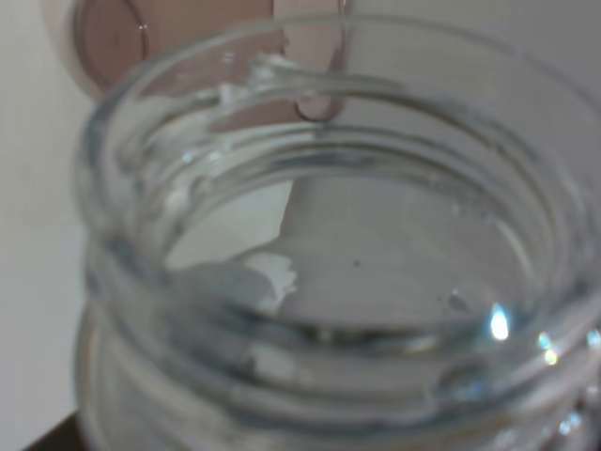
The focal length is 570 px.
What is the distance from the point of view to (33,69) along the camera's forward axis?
247 mm

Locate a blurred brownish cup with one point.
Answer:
(117, 37)

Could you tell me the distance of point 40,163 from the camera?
259 millimetres

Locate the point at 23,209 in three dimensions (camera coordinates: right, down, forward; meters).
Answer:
(-0.124, -0.008, 0.255)

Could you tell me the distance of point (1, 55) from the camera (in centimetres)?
23.6

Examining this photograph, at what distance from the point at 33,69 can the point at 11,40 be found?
0.047 ft

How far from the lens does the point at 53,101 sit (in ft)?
0.84

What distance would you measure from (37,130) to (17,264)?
2.37 inches

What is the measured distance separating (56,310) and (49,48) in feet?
0.39

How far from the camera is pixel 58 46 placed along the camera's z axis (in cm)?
24.6

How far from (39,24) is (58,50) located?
1.2 centimetres

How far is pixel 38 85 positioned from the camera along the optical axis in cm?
25.1

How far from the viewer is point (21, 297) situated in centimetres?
26.1

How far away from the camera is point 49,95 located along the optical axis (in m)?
0.26

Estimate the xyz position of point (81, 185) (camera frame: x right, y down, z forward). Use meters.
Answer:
(-0.102, -0.019, 0.266)
